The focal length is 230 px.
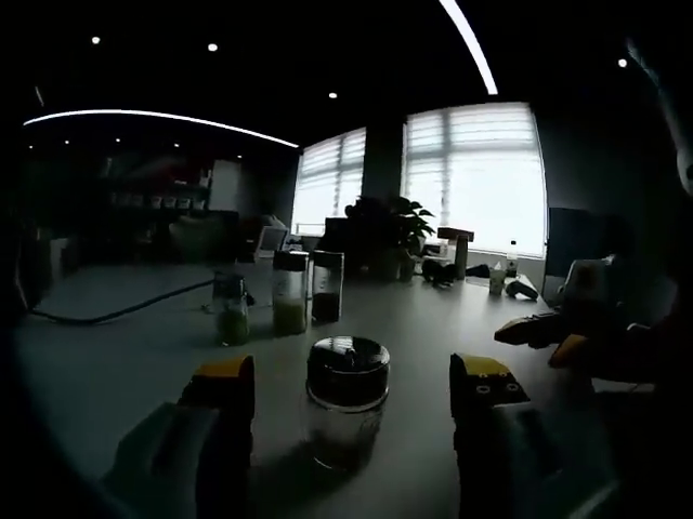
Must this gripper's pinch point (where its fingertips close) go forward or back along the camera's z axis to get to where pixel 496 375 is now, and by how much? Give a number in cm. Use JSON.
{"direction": "back", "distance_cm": 5.2}

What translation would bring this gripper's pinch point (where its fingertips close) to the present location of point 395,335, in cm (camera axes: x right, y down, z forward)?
(7.0, 7.5, 22.7)

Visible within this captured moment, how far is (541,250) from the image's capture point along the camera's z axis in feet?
5.356

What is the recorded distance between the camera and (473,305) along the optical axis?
560 mm

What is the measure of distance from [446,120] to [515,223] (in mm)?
1483

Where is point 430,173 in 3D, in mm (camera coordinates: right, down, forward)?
(902, -1006, 2454)

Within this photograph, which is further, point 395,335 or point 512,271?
point 512,271

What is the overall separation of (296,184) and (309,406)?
4.532 meters

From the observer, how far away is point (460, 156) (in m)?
2.185

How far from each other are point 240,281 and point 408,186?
269.7 centimetres

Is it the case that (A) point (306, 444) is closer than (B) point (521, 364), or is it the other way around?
(A) point (306, 444)

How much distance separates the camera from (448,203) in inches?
91.30

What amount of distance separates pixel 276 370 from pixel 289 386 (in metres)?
0.034

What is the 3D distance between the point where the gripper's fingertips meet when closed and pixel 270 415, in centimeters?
10.6

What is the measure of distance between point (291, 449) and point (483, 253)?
91.10 inches

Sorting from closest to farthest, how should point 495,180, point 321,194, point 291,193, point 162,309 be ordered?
point 162,309, point 495,180, point 321,194, point 291,193

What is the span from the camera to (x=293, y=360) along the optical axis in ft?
0.807

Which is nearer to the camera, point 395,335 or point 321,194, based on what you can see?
point 395,335

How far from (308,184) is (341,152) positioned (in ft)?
3.039

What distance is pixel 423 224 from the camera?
92.8 centimetres

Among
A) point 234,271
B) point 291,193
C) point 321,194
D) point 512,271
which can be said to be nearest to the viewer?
point 234,271

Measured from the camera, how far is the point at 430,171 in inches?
96.62

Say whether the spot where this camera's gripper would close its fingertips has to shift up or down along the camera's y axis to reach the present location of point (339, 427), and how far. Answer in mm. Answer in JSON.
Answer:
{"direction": "down", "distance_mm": 39}

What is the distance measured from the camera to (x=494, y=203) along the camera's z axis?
1.970m

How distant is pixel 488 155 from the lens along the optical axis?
6.433ft

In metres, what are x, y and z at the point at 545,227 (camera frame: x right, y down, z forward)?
(1.829, -0.298, 1.594)

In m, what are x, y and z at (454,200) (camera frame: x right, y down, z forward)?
(1.100, -0.638, 2.276)
